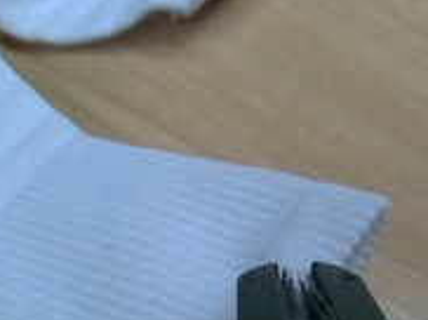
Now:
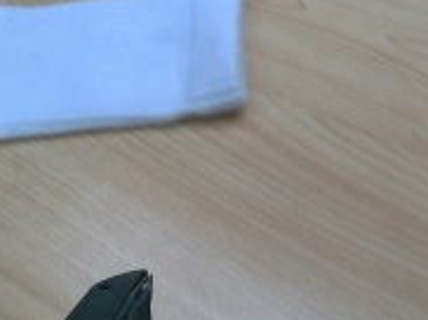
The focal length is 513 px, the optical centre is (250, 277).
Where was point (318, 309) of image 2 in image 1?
out of view
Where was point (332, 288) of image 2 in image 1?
out of view
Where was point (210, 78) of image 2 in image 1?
out of view
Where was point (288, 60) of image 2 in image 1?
out of view
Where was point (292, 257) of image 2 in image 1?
out of view
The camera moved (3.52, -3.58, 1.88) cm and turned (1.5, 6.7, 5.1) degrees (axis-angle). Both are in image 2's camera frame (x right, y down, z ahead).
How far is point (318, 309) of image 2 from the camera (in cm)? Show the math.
Match in image 1: out of view, so can't triangulate
Estimated depth ≈ 14.5 cm
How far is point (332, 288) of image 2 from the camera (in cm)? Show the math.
Match in image 1: out of view, so can't triangulate
Estimated depth ≈ 14.8 cm
